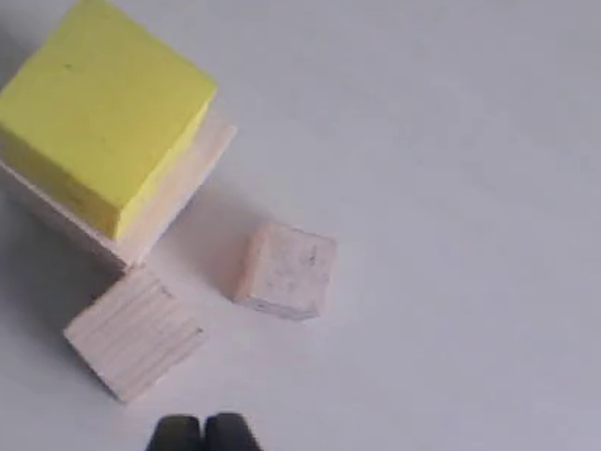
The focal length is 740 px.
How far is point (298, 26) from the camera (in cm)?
42.9
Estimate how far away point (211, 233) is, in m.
0.406
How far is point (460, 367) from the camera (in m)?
0.412
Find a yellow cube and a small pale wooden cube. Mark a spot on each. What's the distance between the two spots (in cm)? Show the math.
Yellow cube: at (96, 116), depth ≈ 26.3 cm
Small pale wooden cube: at (283, 284), depth ≈ 36.6 cm
Gap across the image ≈ 10.1 cm
Depth gap = 36.6 - 26.3 = 10.3 cm
Total distance = sqrt(gap across the image^2 + depth gap^2) = sqrt(10.1^2 + 10.3^2) = 14.4 cm
